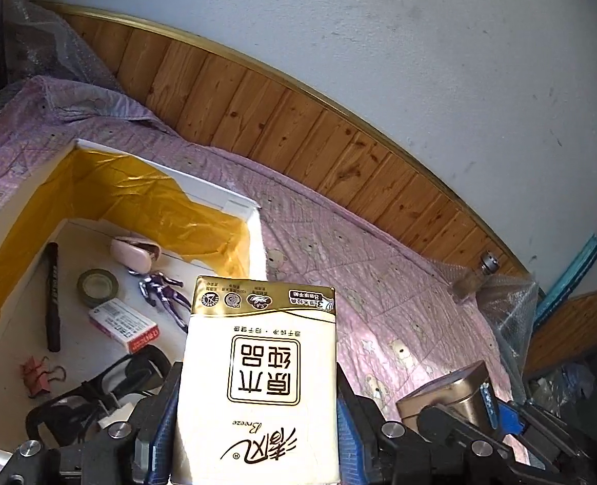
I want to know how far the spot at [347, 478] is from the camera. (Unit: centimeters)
6.8 centimeters
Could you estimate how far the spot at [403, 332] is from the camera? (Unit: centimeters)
56.5 centimeters
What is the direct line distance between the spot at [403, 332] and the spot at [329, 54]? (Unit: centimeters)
58.1 centimeters
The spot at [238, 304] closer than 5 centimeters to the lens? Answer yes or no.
no
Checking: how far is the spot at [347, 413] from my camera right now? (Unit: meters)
0.079 meters
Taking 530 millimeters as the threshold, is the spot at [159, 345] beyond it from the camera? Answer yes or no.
no
